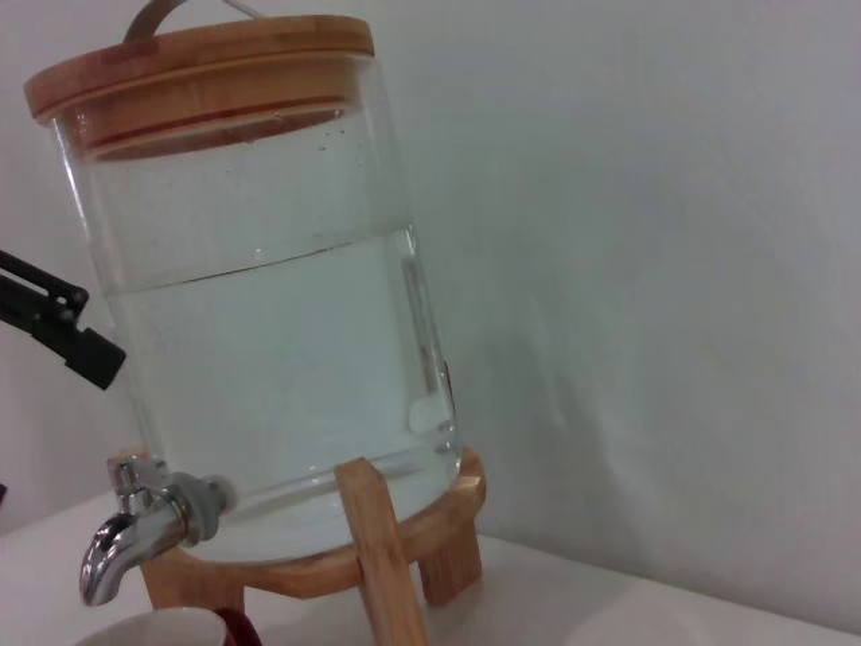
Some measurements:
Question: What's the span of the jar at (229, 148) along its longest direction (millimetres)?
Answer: 219 mm

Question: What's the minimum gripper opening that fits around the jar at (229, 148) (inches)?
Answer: 5.4 in

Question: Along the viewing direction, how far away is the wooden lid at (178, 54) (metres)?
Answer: 0.306 m

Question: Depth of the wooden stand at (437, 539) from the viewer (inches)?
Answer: 14.4 in

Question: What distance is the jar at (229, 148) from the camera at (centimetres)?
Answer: 32.6 cm

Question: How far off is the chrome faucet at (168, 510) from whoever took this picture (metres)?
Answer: 0.352 m

